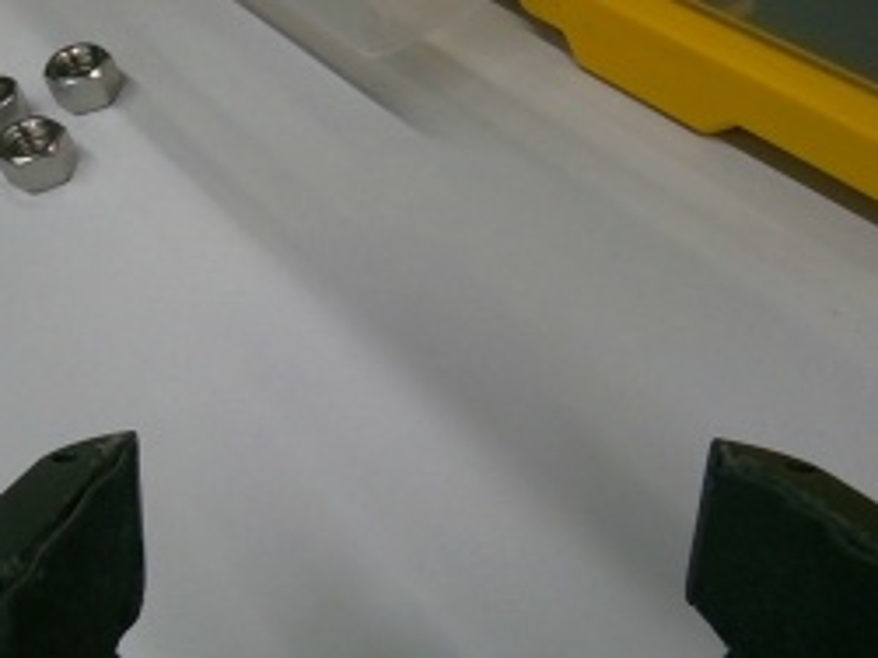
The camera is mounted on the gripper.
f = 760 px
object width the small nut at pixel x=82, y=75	24 millimeters
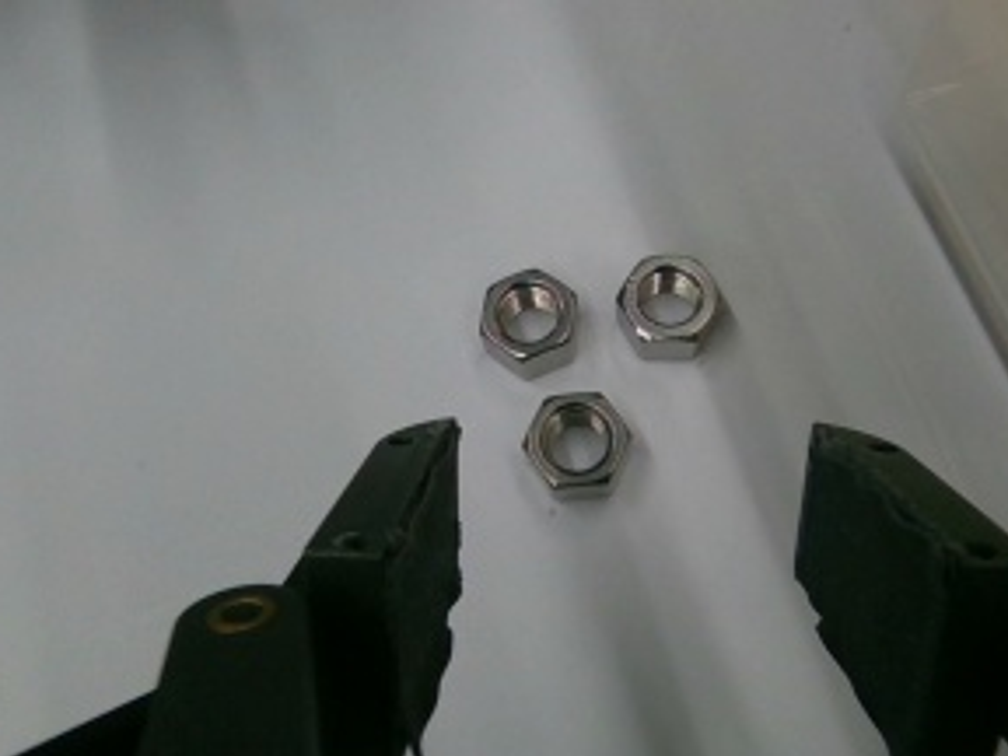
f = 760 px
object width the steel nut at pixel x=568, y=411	21 millimeters
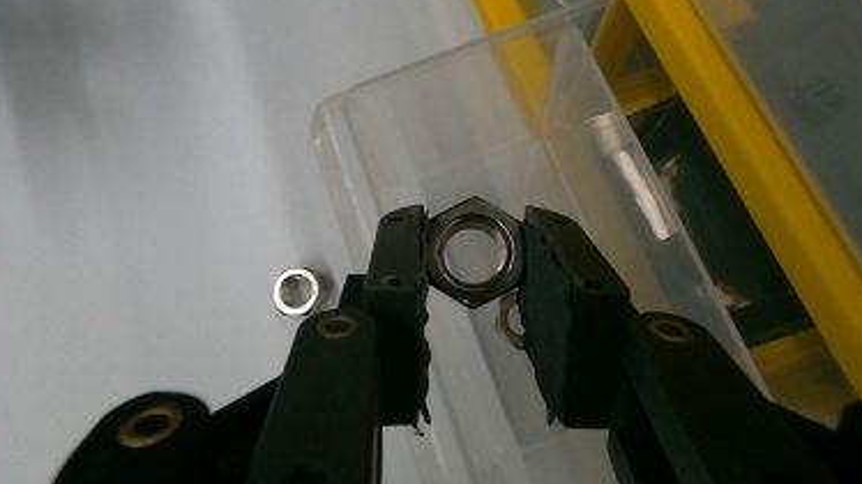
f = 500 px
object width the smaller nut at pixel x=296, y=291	21 millimeters
